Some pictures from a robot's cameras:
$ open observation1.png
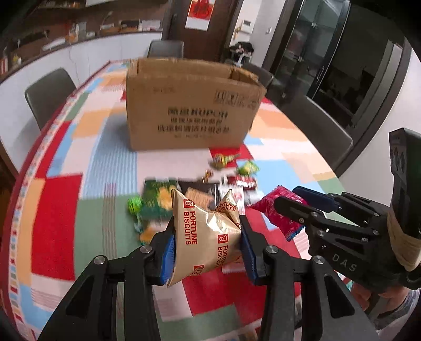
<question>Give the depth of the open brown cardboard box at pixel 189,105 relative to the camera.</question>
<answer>23.6 cm</answer>
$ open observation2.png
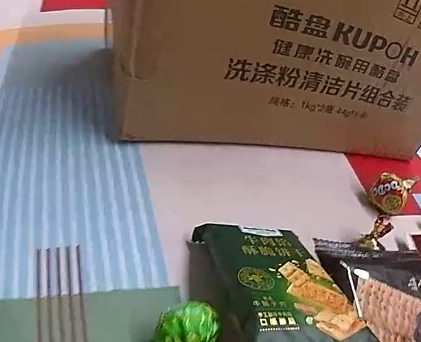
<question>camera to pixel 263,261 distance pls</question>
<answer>14.9 cm</answer>
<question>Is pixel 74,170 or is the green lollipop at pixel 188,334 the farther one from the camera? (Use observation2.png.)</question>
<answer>pixel 74,170</answer>
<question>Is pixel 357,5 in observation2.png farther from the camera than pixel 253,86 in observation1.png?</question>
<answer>no</answer>
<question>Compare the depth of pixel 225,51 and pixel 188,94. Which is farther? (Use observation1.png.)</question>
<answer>pixel 225,51</answer>
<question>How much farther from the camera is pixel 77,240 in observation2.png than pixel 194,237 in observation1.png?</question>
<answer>7.4 cm</answer>
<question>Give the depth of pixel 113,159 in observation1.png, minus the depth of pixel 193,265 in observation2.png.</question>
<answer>9.3 cm</answer>
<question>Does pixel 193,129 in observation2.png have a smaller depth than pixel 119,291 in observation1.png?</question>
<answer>no</answer>
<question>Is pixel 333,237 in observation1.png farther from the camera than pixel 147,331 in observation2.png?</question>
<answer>no</answer>
